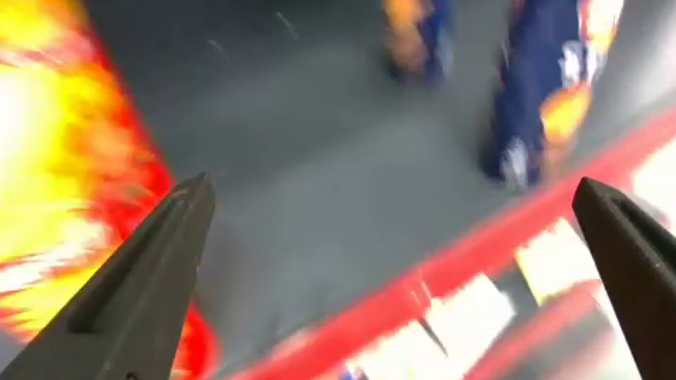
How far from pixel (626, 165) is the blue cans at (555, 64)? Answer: Roughly 0.166 m
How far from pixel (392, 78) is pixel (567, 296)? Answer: Roughly 0.520 m
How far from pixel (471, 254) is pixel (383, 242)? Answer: Roughly 0.069 m
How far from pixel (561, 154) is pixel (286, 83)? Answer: Roughly 0.295 m
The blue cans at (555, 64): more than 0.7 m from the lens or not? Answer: Nope
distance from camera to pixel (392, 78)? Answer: Roughly 0.511 m
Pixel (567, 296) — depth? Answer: Roughly 0.768 m
